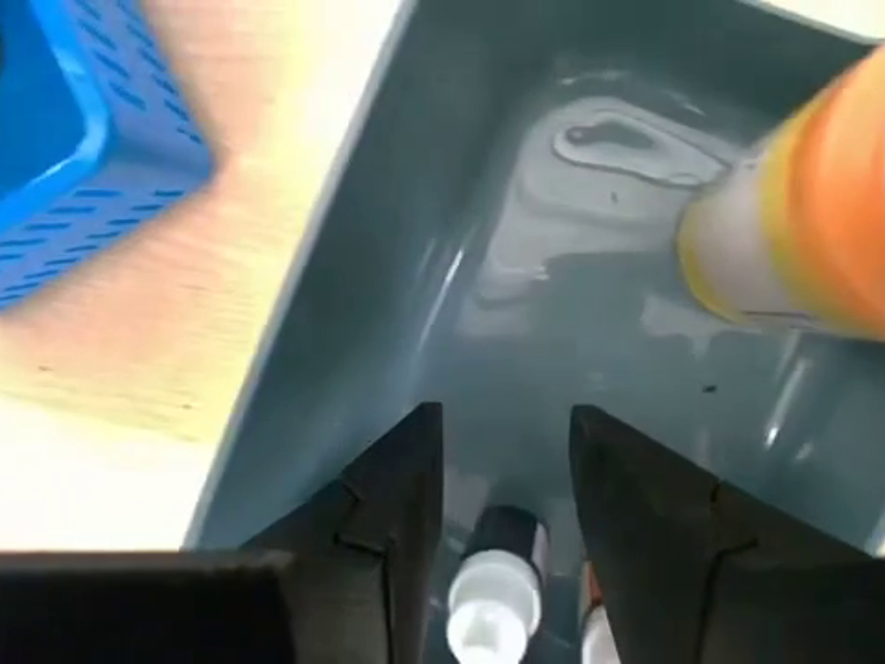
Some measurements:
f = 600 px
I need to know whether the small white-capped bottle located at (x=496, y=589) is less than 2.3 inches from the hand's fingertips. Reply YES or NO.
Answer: YES.
